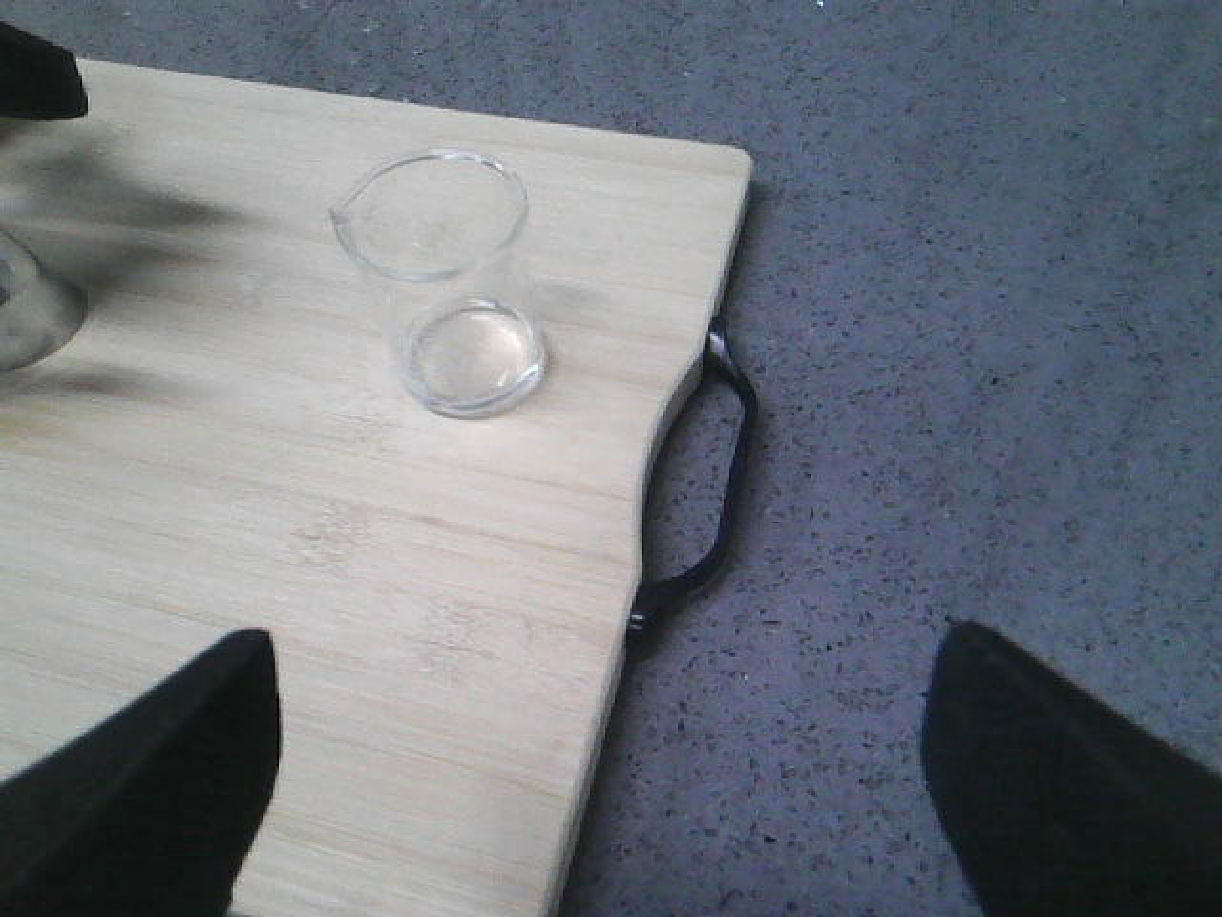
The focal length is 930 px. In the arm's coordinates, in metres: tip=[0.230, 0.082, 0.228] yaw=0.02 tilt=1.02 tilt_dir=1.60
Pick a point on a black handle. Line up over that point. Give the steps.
Black handle: at (659, 593)
Spot straight below the gripper: (636, 901)
Error right in the image ≈ 0.009 m
Error up in the image ≈ 0.069 m
Image right, in the arm's axes = (cos(yaw), sin(yaw)) = (cos(0.02), sin(0.02)) = (1.000, 0.020)
Image up, in the arm's axes = (-sin(yaw), cos(yaw)) = (-0.020, 1.000)
Move = error right · image right + error up · image up = 0.009 · (1.000, 0.020) + 0.069 · (-0.020, 1.000) = (0.008, 0.069) m
New position = tip + move = (0.230, 0.082) + (0.008, 0.069) = (0.238, 0.151) m
Distance to move = √(0.008² + 0.069²) = 0.069 m
Lined up already (within 0.02 m)? 0.069 ≥ 0.02, so no
